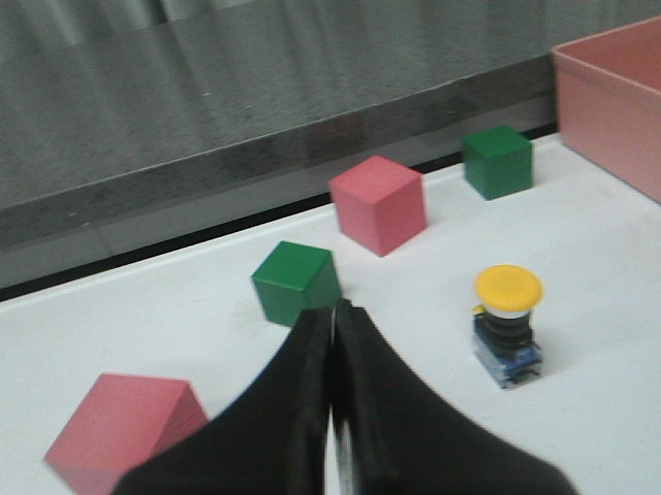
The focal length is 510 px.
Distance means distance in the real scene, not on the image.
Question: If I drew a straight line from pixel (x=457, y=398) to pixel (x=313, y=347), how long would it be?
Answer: 0.26 m

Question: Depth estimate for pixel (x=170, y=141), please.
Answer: 0.49 m

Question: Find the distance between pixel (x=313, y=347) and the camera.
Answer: 0.10 m

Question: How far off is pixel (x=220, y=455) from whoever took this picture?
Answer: 0.06 m

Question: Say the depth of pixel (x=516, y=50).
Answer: 0.53 m

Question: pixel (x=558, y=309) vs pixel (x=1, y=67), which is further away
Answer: pixel (x=1, y=67)

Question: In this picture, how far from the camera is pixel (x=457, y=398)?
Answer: 0.33 m

